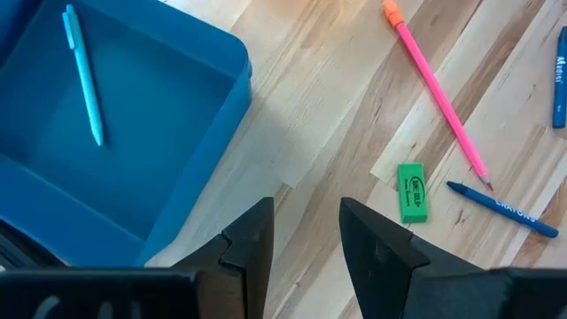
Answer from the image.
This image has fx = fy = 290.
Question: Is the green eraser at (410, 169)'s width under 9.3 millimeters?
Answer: No.

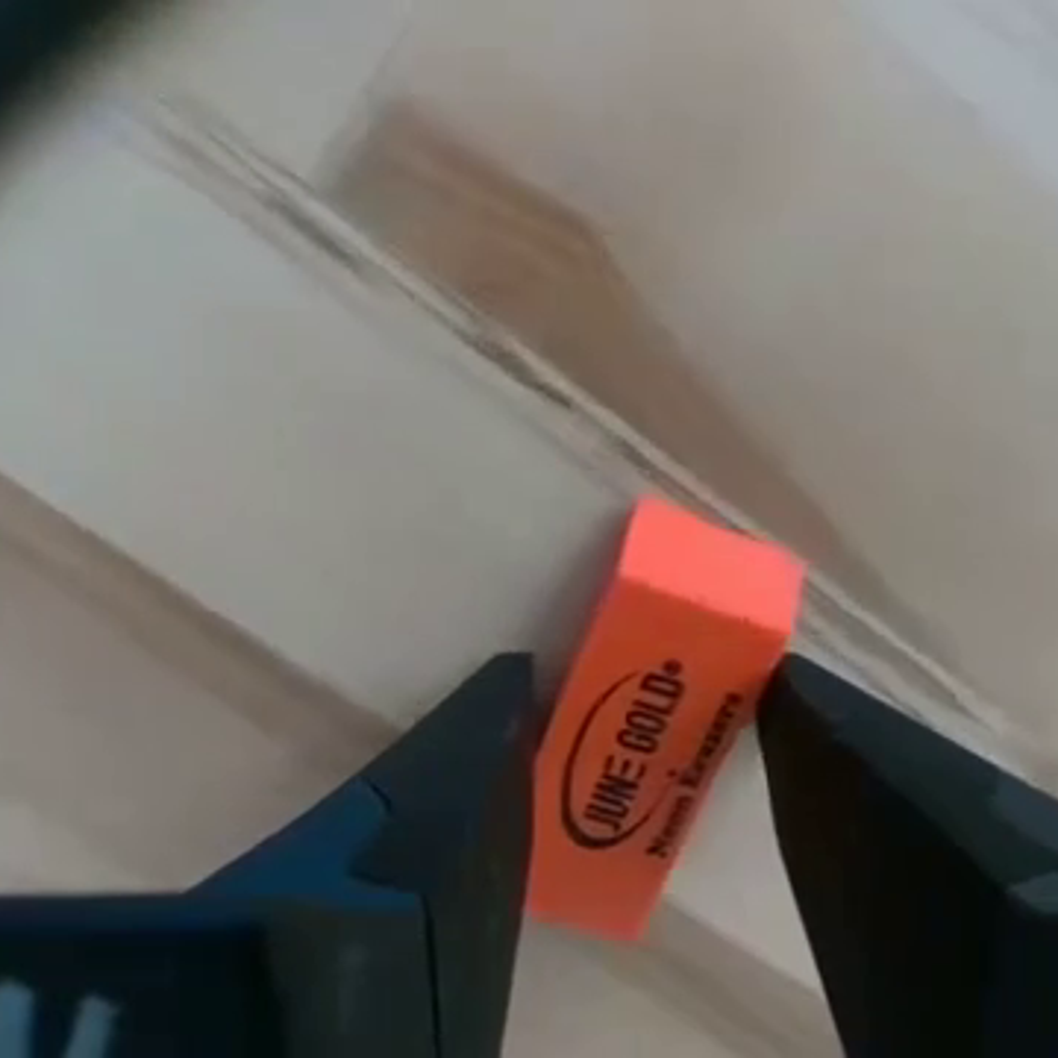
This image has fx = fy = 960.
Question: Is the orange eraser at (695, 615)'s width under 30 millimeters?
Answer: Yes.

